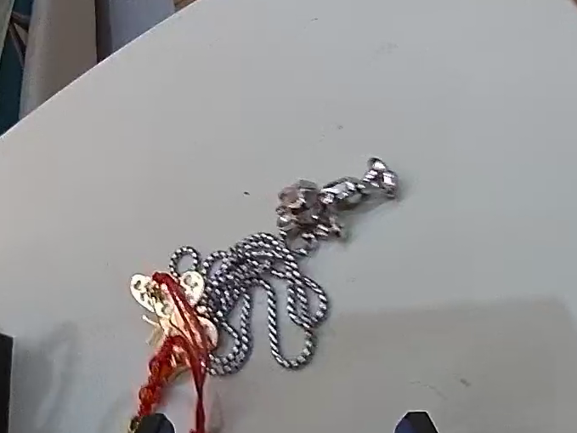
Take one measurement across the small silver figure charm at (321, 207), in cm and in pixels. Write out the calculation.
Actual size ≈ 4.2 cm
Edges: (278, 229), (394, 172)
Size in pixels = √((394 − 278)² + (229 − 172)²) = 129 px
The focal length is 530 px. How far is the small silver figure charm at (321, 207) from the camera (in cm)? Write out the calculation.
Distance from the camera = focal length × actual size ÷ size in pixels = 530 × 4.2 ÷ 129 = 17.3 cm
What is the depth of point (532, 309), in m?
0.135
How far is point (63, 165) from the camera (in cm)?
24.5
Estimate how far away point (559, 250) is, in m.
0.136
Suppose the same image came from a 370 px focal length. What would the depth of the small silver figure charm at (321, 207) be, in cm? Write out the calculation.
Distance from the camera = focal length × actual size ÷ size in pixels = 370 × 4.2 ÷ 129 = 12.0 cm
